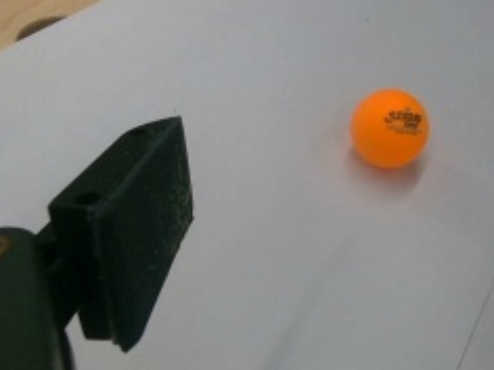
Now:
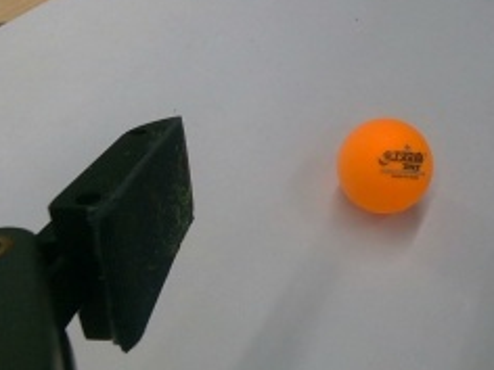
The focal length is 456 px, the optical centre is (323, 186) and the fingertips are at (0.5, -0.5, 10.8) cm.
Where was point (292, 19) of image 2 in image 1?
[310, 19]
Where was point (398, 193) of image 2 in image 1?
[400, 148]
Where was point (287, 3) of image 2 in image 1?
[307, 5]
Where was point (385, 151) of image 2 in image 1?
[390, 111]
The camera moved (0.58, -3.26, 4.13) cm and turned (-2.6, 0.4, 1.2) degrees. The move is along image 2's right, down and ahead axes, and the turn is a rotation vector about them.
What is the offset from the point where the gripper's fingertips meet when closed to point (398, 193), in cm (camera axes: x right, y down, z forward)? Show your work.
In image 1: (400, 148)
Lens distortion: small
Corrected for the turn = (400, 148) rotated by (2.6, -0.4, -1.2) degrees = (396, 126)
Parallax in y = 126 − 193 = -67 px
Pixels from centre = 126 − 186 = -60 px
Depth = (focal length × move down − pixels from centre × move ahead) / parallax = (456 × (-3.26) − (-60) × 4.13) / (-67) = (-1486.56 − (-247.8)) / (-67) = -1238.76 / (-67) = 18.5 cm
Right of the camera = (x − centre x) × depth / focal length = (398 − 323) × 18.5 / 456 = 3.0 cm
Down from the camera = (y − centre y) × depth / focal length = (193 − 186) × 18.5 / 456 = 0.3 cm
From the fingertips = (right, down, depth) − fingertips = (3.0, 0.3, 18.5) − (0.5, -0.5, 10.8) = (2.5, 0.8, 7.7) cm
If I closed now, would that point be between the fingertips? no
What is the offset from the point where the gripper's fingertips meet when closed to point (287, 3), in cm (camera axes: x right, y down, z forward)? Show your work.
In image 1: (307, 5)
Lens distortion: small
Corrected for the turn = (307, 5) rotated by (2.6, -0.4, -1.2) degrees = (299, -19)
Parallax in y = -19 − 3 = -22 px
Pixels from centre = -19 − 186 = -205 px
Depth = (focal length × move down − pixels from centre × move ahead) / parallax = (456 × (-3.26) − (-205) × 4.13) / (-22) = (-1486.56 − (-846.65)) / (-22) = -639.91 / (-22) = 29.1 cm
Right of the camera = (x − centre x) × depth / focal length = (287 − 323) × 29.1 / 456 = -2.3 cm
Down from the camera = (y − centre y) × depth / focal length = (3 − 186) × 29.1 / 456 = -11.7 cm
From the fingertips = (right, down, depth) − fingertips = (-2.3, -11.7, 29.1) − (0.5, -0.5, 10.8) = (-2.8, -11.2, 18.3) cm
If I closed now, would that point be between the fingertips? no
